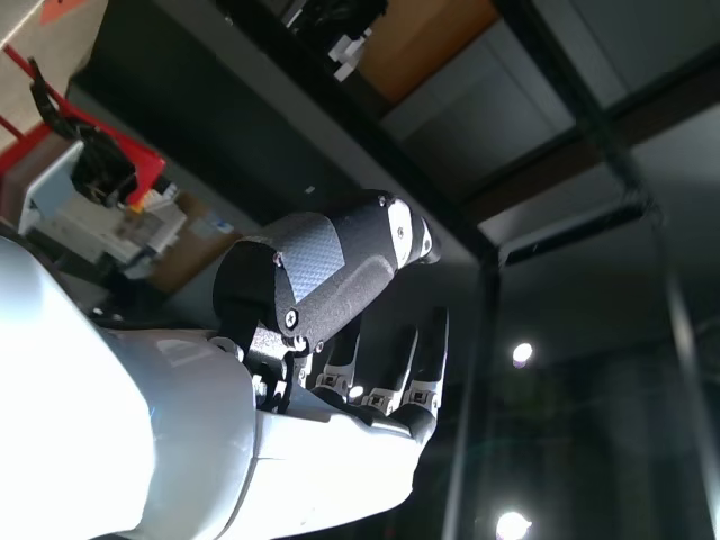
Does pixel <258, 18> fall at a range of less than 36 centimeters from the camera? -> no
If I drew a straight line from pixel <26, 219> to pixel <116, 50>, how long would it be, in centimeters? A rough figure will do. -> About 182 centimeters, straight-line.
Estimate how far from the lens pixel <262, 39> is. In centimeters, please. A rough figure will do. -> 62 centimeters, roughly.
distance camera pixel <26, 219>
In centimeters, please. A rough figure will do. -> About 177 centimeters.
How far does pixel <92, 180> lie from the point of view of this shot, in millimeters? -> 1954 millimeters.
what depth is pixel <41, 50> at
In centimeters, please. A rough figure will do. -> About 239 centimeters.
